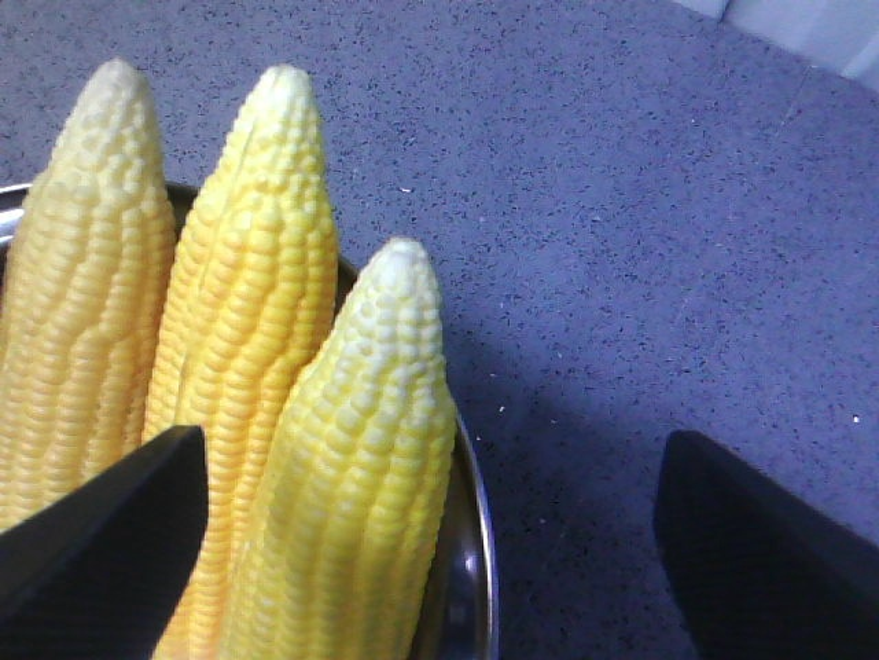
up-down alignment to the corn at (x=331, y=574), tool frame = down 4.1 cm
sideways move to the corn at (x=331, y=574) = left 2.5 cm
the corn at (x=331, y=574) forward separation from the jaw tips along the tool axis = 2.3 cm
